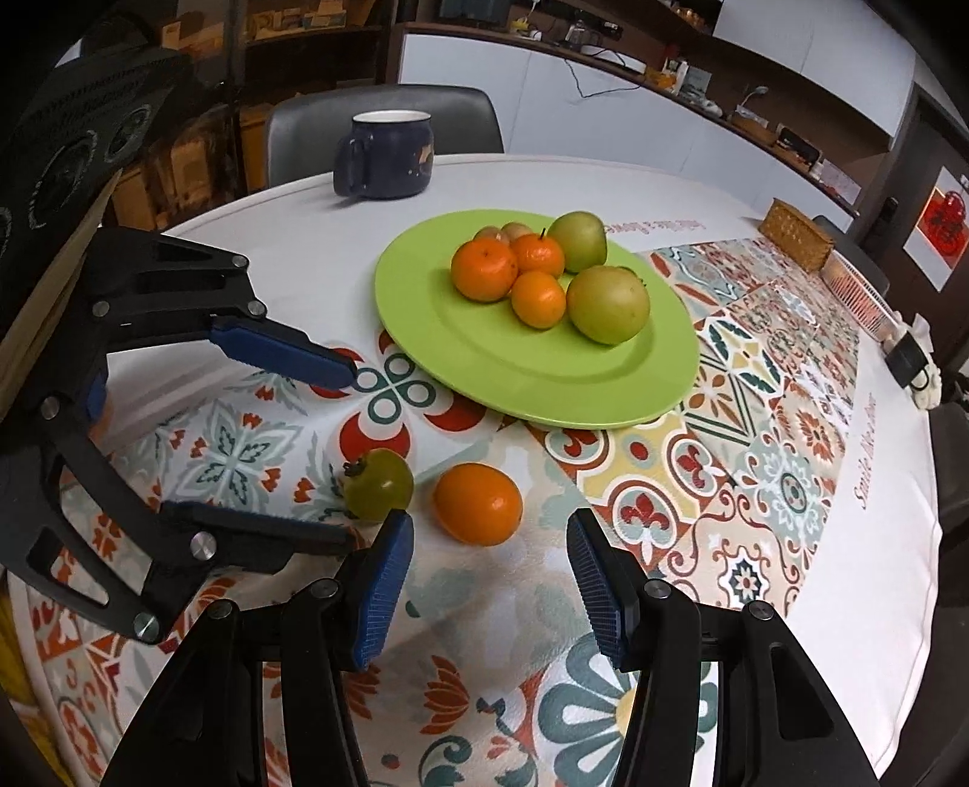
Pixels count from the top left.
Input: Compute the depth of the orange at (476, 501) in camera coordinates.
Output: 133 millimeters
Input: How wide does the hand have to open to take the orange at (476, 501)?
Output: 34 millimeters
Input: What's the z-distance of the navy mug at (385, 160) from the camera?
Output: 274 millimeters
